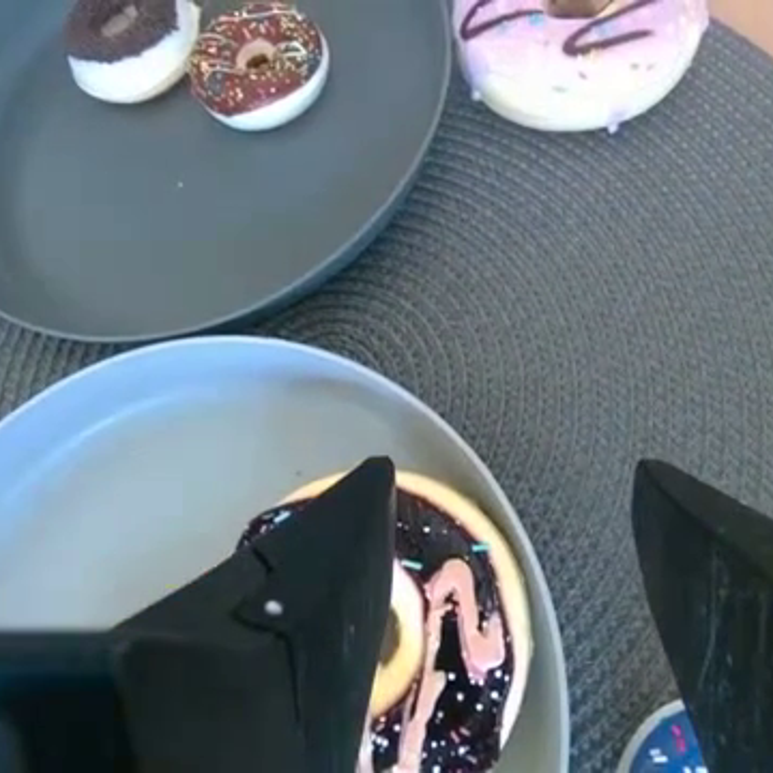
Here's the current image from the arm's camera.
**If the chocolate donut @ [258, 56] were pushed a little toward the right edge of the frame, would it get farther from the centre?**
no

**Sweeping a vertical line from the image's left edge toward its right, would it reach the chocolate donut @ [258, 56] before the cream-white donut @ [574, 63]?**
yes

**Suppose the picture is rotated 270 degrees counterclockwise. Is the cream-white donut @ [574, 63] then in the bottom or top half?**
bottom

